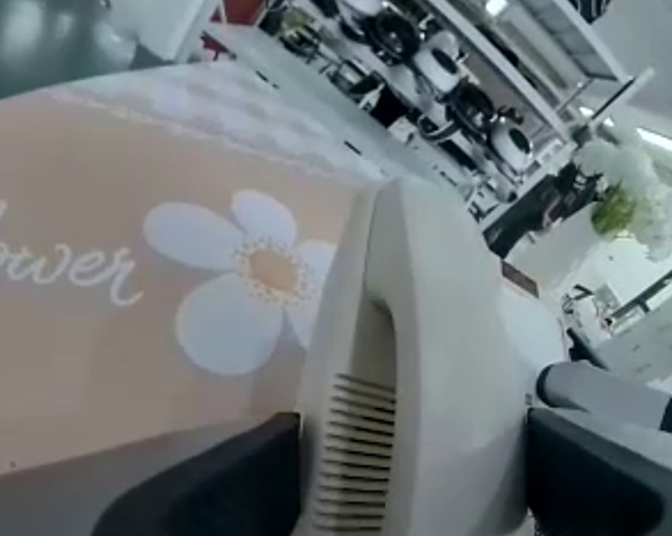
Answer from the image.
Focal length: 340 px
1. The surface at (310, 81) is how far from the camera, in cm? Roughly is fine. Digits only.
206
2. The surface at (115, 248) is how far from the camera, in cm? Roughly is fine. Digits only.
20
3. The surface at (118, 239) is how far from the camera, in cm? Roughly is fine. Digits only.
21
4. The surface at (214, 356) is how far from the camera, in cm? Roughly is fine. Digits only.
20
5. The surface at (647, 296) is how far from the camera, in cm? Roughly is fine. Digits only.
348
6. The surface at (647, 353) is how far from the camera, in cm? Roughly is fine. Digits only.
274
